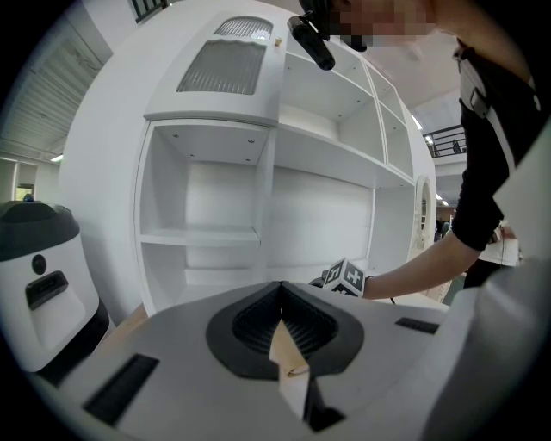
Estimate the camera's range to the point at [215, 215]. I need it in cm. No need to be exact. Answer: Around 46 cm.
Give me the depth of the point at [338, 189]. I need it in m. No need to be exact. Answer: Around 0.61 m.
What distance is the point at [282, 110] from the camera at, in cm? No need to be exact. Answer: Around 48 cm.
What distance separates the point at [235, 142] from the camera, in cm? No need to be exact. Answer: Around 29 cm.
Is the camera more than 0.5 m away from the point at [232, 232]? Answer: No.
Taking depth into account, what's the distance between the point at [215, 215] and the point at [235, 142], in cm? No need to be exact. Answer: Around 28 cm.
